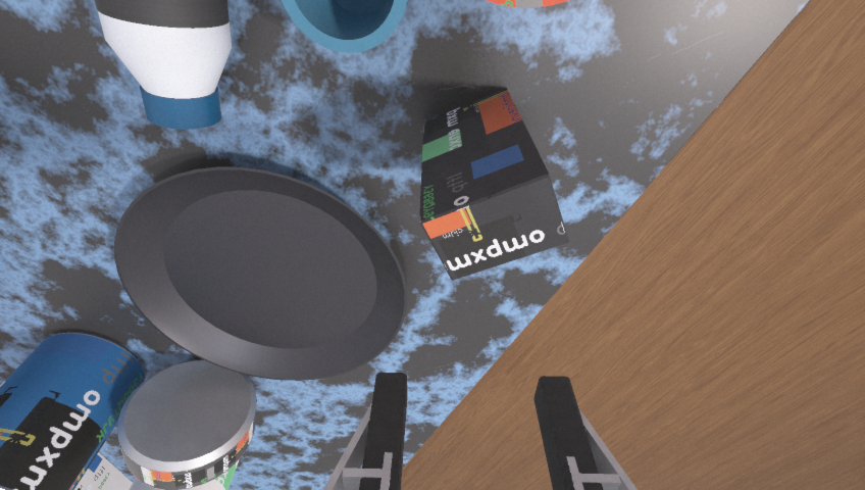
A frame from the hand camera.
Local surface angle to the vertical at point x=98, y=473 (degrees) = 0°
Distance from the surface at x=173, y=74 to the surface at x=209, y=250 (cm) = 12cm
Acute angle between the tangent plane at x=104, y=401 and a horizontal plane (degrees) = 90°
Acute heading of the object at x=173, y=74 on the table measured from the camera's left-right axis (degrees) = 80°
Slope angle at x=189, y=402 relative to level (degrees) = 90°
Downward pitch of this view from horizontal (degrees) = 54°
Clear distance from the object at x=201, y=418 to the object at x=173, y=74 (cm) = 21cm
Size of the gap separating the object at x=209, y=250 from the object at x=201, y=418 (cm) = 1cm
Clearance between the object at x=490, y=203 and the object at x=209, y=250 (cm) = 5cm
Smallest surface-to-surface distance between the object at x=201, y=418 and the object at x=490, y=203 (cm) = 22cm
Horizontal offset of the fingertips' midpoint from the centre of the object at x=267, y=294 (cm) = 15cm
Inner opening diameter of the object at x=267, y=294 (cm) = 17cm
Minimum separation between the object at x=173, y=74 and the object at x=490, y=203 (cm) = 9cm
